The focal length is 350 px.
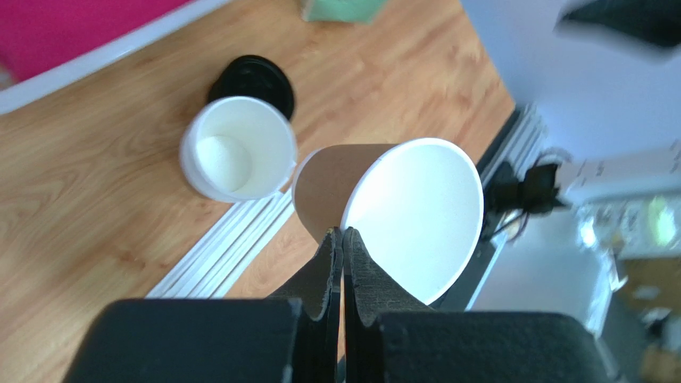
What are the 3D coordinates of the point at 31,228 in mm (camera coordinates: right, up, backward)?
(-291, -31, -317)

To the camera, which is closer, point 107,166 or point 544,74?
point 107,166

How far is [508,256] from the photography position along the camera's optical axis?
2.368ft

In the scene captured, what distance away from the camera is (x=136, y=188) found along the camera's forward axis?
14.45 inches

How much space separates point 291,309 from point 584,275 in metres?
1.099

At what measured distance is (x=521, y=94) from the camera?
856 mm

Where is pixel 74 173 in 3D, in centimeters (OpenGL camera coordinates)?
(-26.9, 2.1, -33.9)

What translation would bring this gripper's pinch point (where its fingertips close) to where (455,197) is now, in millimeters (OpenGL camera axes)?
(61, 18, -40)

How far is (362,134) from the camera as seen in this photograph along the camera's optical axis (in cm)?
54.9

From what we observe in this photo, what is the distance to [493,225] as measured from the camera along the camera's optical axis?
69.5 cm

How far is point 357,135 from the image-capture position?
1.782ft

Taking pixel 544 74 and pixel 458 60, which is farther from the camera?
pixel 544 74

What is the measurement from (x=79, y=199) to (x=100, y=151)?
0.170ft

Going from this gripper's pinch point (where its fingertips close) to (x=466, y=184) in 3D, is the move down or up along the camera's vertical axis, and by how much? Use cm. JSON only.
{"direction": "up", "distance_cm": 2.4}

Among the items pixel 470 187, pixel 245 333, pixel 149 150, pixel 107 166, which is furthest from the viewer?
pixel 149 150

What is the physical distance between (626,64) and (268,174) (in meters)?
0.777

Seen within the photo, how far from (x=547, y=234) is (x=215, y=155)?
0.786 meters

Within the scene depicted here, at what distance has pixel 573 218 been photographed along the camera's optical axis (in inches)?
35.69

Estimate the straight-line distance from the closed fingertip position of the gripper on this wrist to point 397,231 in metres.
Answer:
0.060

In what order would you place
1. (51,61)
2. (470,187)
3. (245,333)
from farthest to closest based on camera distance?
(51,61) → (470,187) → (245,333)

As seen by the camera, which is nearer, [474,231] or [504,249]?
[474,231]

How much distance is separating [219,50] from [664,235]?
102.5cm

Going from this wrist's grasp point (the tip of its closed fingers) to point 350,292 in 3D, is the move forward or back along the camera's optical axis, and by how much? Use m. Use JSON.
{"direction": "back", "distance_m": 0.065}

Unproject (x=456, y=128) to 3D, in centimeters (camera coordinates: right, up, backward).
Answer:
(22.0, 13.2, -68.5)

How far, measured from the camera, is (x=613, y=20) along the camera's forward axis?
0.179 m

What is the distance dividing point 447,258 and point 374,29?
1.679 feet

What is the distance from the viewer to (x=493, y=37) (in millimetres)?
786
